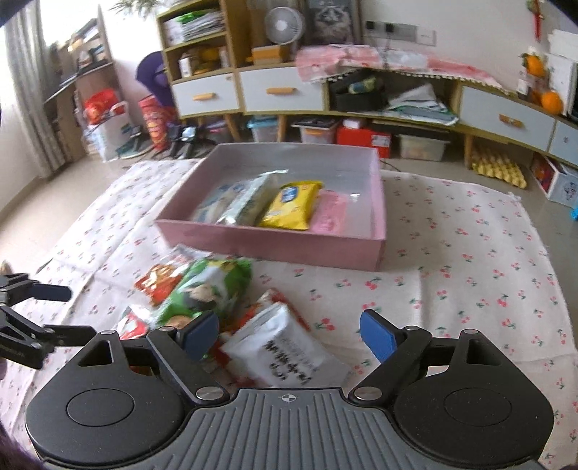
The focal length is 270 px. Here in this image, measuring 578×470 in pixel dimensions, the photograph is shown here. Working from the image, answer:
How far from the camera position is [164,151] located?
4.513 feet

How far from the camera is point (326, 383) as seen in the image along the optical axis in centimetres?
18.4

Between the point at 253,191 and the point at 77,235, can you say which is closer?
the point at 253,191

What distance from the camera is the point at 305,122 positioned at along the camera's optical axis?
1.07 meters

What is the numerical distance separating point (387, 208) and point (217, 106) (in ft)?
3.61

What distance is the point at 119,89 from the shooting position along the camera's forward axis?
1430 mm

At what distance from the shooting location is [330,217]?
287 millimetres

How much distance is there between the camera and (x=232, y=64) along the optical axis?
94.5 centimetres

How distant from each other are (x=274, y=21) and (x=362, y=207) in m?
1.06

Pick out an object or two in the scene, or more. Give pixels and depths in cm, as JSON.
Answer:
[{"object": "white printed packet", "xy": [289, 350], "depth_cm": 18.8}, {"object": "pink packet", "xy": [331, 213], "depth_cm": 29.1}, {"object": "pink box", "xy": [274, 242], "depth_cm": 26.5}, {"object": "green packet", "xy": [213, 285], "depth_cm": 21.2}]

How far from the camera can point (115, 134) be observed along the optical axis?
140.9cm

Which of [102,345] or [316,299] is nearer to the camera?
[102,345]

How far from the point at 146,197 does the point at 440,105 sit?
104.6 centimetres

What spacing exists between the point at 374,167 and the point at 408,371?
332mm

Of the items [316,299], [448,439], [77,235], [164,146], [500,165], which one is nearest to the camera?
[448,439]

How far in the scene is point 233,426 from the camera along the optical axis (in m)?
0.05

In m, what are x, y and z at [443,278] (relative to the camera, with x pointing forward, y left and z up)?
(0.248, -0.160, -0.030)

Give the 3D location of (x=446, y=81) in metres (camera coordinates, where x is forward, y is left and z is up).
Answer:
(0.819, -0.649, 0.698)
